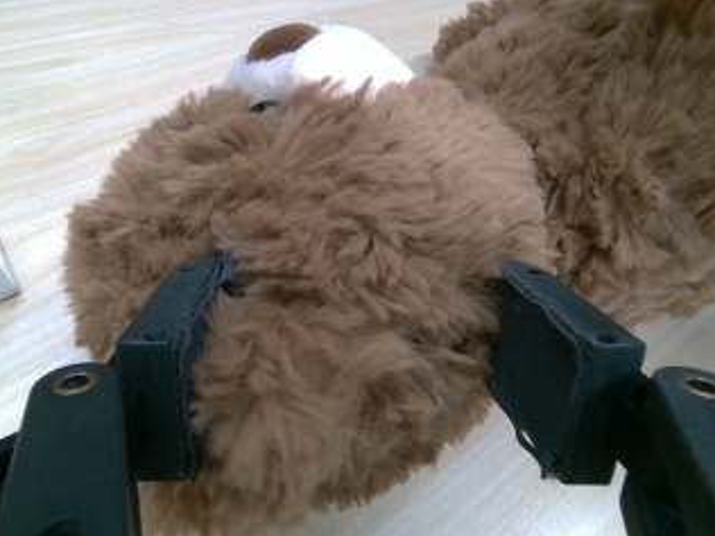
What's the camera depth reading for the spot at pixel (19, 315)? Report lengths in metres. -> 0.173
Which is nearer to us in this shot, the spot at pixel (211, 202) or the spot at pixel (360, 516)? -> spot at pixel (211, 202)
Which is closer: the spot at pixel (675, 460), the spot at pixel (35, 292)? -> spot at pixel (675, 460)
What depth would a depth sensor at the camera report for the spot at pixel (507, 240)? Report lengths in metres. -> 0.101
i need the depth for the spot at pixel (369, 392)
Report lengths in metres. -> 0.087
